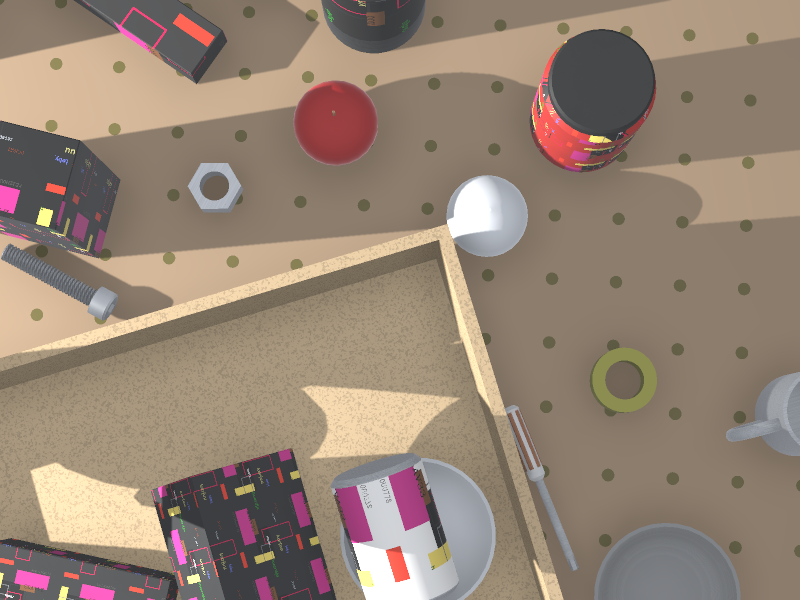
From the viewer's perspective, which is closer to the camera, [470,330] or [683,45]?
[470,330]

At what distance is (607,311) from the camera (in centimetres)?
134.3

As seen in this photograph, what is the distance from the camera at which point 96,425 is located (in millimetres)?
1332

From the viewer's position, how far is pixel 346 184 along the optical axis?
1355 mm

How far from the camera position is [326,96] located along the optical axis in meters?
1.300

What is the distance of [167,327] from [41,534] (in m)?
0.215

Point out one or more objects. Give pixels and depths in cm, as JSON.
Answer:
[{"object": "mug", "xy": [775, 416], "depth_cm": 126.0}]

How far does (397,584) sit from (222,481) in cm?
15.6

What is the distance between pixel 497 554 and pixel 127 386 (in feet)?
1.103

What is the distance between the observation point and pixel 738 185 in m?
1.353

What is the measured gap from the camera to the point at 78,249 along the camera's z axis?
130.8 centimetres

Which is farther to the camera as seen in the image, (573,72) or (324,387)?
(324,387)

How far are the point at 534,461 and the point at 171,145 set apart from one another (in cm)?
40.4

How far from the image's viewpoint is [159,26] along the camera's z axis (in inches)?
52.43

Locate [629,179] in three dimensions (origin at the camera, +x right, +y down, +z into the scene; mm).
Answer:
(193, -102, 1354)

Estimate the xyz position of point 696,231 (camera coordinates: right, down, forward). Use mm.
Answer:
(249, -58, 1350)

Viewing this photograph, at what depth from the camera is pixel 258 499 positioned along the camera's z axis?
125.1 centimetres
